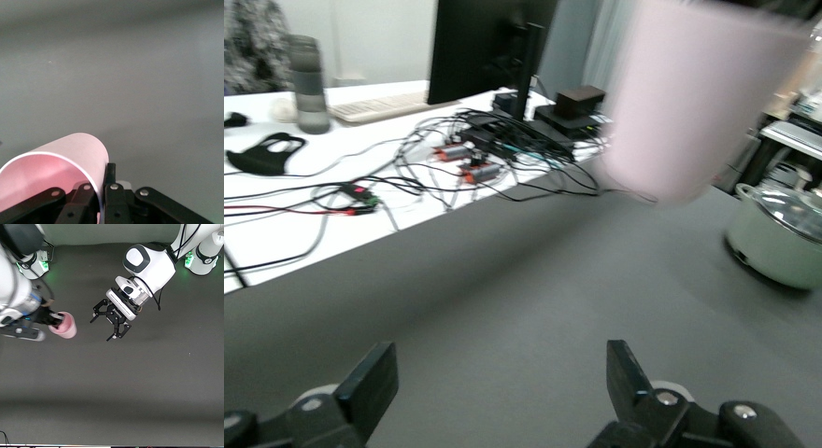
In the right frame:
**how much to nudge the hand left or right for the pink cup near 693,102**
Right 3 inches.

